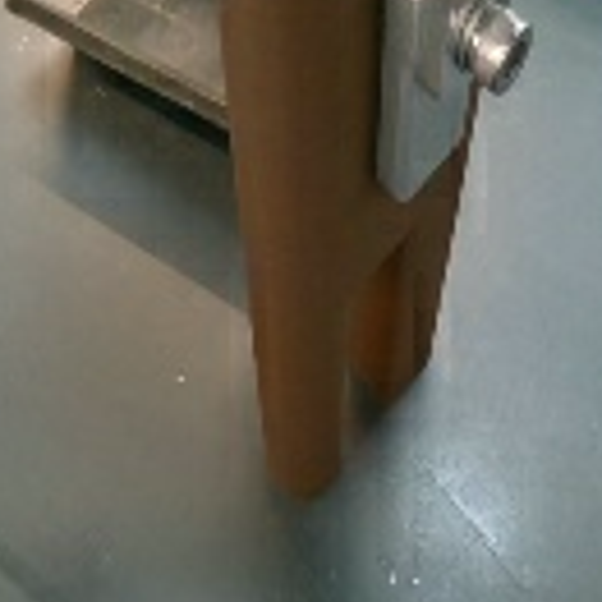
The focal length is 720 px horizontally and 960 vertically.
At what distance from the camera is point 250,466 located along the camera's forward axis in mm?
229

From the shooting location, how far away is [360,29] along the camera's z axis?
117mm

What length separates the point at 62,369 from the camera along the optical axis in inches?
9.57

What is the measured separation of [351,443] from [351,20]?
0.445 ft

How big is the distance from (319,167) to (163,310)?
0.439ft

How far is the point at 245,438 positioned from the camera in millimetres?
232

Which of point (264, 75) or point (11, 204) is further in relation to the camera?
point (11, 204)

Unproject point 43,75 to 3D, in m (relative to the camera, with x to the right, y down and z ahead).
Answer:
(-0.107, -0.071, 0.298)

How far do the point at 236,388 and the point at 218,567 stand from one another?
0.04 meters

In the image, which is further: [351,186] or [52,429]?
[52,429]

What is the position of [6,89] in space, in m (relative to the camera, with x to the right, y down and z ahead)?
(-0.121, -0.066, 0.295)

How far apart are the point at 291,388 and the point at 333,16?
0.272 ft

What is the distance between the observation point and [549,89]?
29.2 cm

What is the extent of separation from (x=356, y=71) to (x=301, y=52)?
0.01 metres

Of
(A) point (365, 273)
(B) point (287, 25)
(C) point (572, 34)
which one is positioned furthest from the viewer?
(C) point (572, 34)

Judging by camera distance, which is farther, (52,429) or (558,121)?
(558,121)

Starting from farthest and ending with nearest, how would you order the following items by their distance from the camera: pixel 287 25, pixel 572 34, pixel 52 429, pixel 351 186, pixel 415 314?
pixel 572 34
pixel 52 429
pixel 415 314
pixel 351 186
pixel 287 25

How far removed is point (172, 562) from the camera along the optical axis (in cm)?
21.7

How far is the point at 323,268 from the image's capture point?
0.488 ft

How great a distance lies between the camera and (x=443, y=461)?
0.749 ft

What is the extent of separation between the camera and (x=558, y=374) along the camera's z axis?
0.787 feet

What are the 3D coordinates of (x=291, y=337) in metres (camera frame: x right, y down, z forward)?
(-0.002, 0.006, 0.162)

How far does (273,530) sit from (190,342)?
5.7 centimetres
